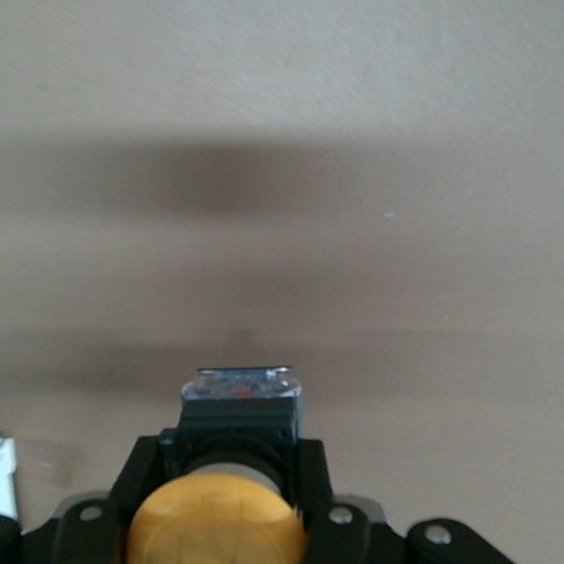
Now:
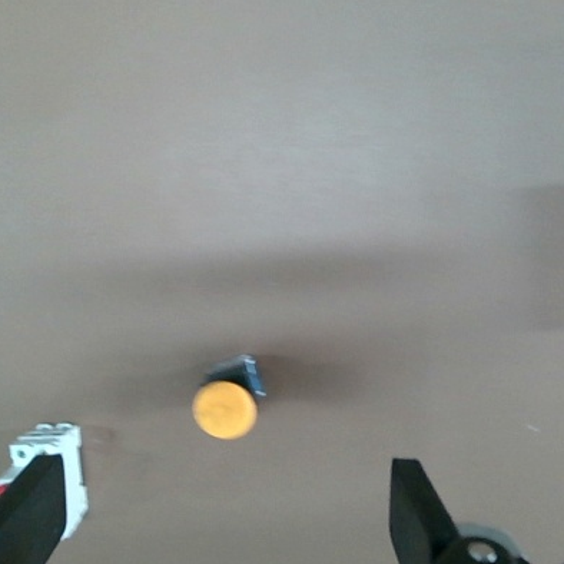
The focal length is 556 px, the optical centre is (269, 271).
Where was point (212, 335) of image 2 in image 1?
[268, 298]
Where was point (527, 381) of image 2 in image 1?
out of view
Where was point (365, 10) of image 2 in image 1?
out of view
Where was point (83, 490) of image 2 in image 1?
hidden
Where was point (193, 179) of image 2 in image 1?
out of view
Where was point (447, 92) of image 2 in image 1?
out of view
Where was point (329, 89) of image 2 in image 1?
out of view
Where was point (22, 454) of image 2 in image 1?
out of view
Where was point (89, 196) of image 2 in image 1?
out of view
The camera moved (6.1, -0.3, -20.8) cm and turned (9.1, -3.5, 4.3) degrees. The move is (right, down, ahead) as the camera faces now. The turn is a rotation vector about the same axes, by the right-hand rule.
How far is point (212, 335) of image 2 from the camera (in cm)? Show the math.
Same point in image 1: (268, 298)
Lens distortion: small
With the camera's turn undone = (268, 298) rotated by (-9.1, 3.5, -4.3) degrees = (308, 387)
Shift in x = 308 - 212 = 96 px
Pixels from centre = 308 - 269 = 39 px
Depth = (focal length * move right - pixels from centre * move ahead) / shift = (556 * 6.1 - 39 * (-20.8)) / 96 = (3391.6 - (-811.2)) / 96 = 4202.8 / 96 = 43.8 cm
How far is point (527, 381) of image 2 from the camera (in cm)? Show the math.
Same point in image 1: out of view, so can't triangulate
Depth ≈ 43.3 cm
